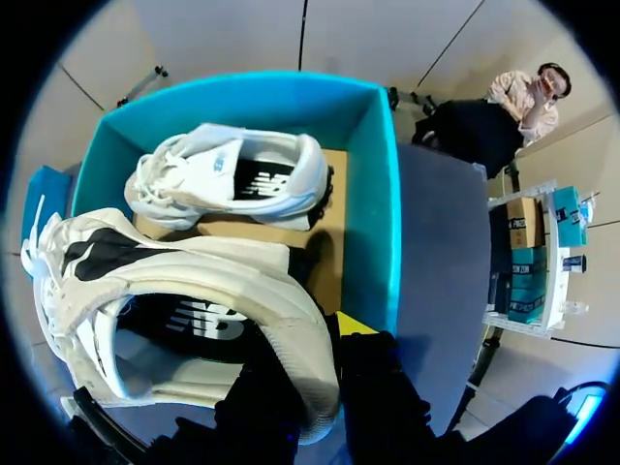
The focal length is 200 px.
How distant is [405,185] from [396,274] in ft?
0.691

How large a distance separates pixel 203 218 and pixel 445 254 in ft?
1.237

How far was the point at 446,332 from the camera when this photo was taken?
0.287 m

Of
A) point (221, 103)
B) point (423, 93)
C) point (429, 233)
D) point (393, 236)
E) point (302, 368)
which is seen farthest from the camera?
point (423, 93)

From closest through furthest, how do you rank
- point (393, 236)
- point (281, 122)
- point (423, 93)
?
point (393, 236)
point (281, 122)
point (423, 93)

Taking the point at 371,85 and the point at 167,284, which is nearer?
the point at 167,284

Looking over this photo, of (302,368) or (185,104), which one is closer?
(302,368)

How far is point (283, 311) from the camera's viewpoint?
0.246ft

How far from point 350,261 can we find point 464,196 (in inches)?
10.64

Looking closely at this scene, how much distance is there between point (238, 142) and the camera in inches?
6.63

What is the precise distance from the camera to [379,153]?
0.160m

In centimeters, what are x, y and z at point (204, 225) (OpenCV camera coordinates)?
(-16.4, -1.8, 24.8)

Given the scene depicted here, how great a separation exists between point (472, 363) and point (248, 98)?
0.596 meters

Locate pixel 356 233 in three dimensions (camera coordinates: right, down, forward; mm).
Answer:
(36, -5, 221)

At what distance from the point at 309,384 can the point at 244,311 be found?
0.126 ft

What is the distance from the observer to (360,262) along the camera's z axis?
0.201m

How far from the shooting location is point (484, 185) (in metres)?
0.329

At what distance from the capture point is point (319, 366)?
67 millimetres

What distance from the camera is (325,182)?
18.7 centimetres

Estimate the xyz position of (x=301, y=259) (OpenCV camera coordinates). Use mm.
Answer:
(-27, 26, 255)

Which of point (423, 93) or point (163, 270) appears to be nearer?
point (163, 270)

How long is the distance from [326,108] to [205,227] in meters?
0.216

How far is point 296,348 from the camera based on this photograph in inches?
2.71
